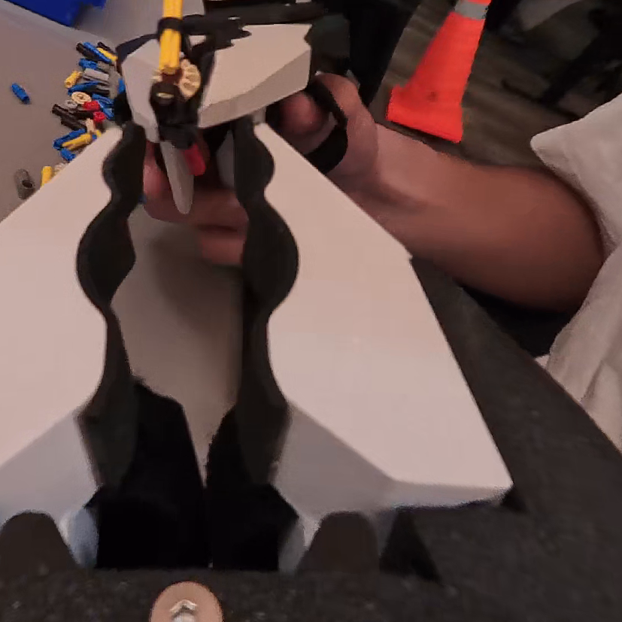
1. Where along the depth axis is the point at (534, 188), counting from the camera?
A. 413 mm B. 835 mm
A
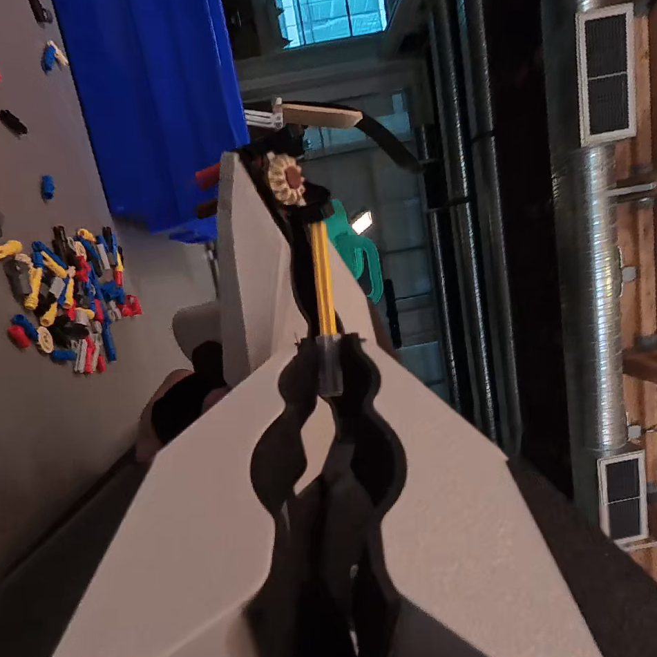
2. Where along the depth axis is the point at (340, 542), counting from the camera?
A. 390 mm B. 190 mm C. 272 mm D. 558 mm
B
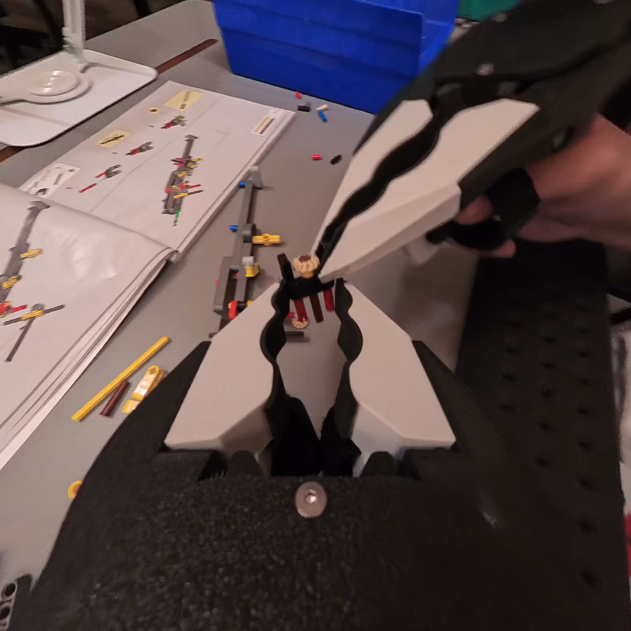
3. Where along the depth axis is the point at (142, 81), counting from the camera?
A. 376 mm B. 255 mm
A
